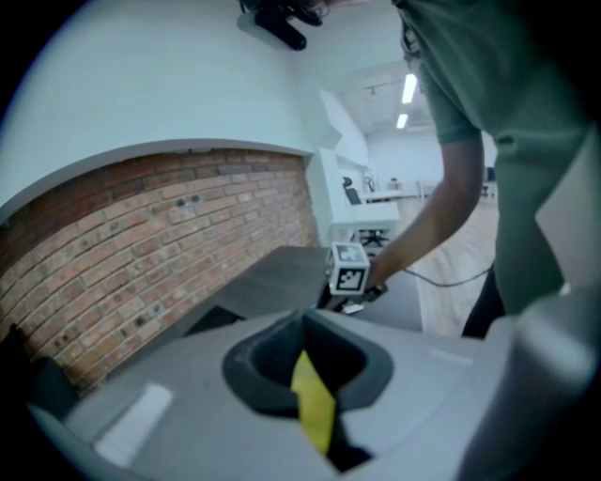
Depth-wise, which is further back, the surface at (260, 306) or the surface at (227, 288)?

the surface at (227, 288)

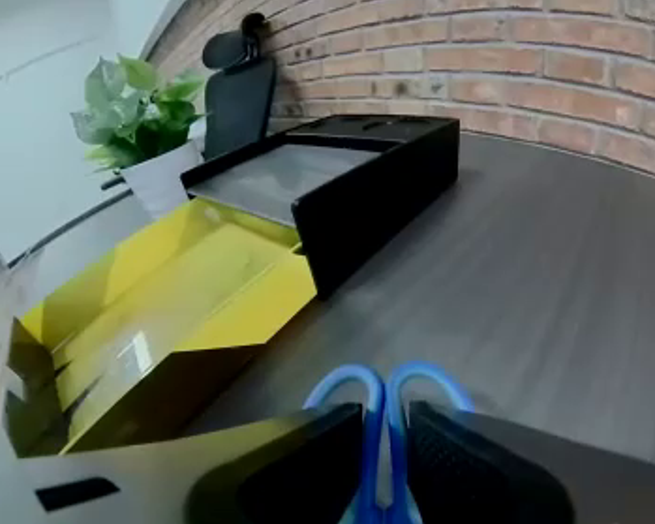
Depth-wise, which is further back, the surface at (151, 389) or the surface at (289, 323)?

the surface at (289, 323)

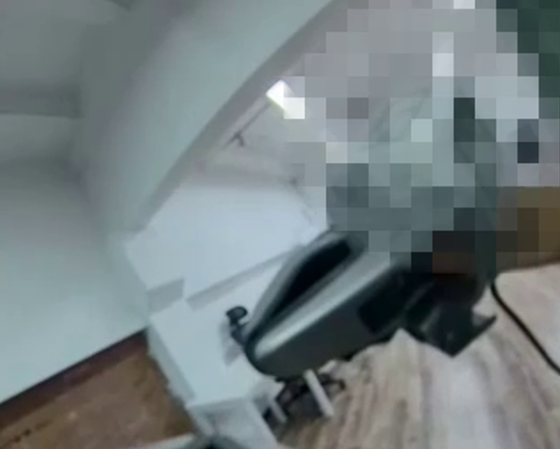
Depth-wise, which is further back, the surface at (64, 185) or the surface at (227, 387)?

the surface at (64, 185)

